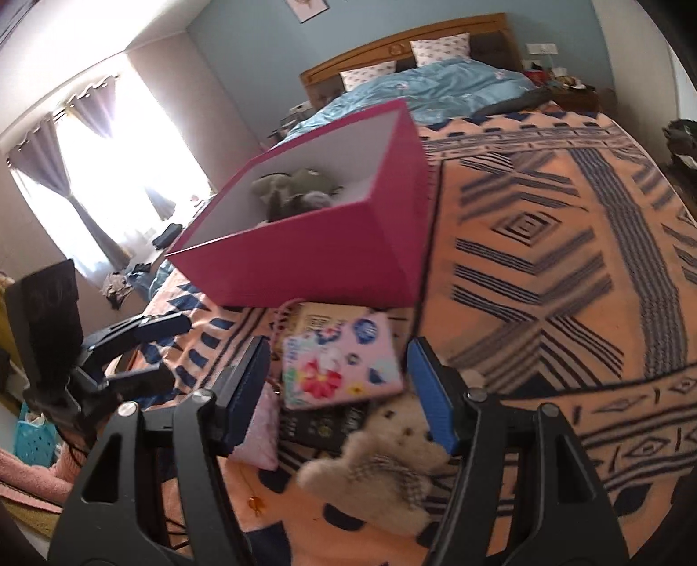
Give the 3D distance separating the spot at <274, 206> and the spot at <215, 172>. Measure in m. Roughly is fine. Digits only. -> 2.51
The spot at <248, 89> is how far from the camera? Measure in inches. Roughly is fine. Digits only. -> 83
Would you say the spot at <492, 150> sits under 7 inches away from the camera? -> no
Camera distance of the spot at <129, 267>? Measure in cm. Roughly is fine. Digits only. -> 177
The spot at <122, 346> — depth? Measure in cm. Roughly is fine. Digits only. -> 17
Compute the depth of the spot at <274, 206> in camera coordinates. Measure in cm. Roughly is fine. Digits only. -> 32
